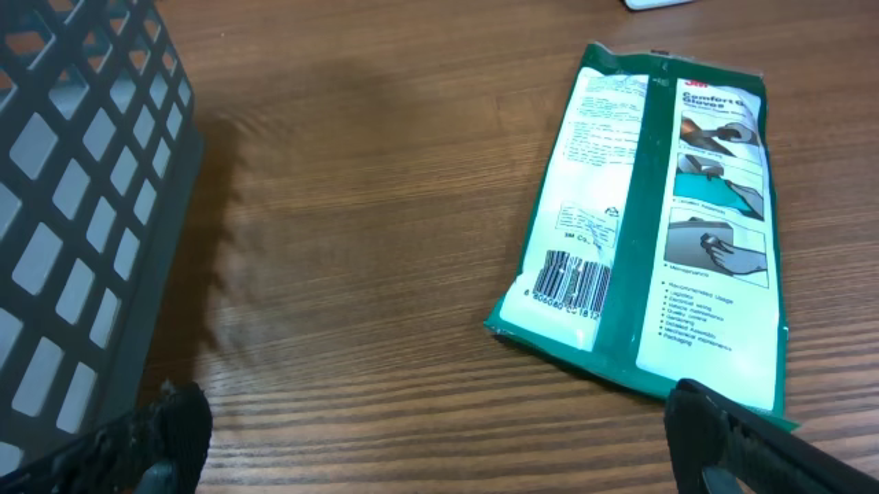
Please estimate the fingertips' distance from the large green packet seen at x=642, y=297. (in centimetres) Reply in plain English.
That's about 16.8 centimetres.
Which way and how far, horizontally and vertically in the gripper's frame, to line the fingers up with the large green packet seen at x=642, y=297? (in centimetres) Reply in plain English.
Go 10.3 centimetres right and 5.0 centimetres down.
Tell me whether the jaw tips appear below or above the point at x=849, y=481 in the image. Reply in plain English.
In the image, the jaw tips are above the point at x=849, y=481.
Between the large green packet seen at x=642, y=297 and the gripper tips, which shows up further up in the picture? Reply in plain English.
The large green packet seen at x=642, y=297 is further up in the picture.
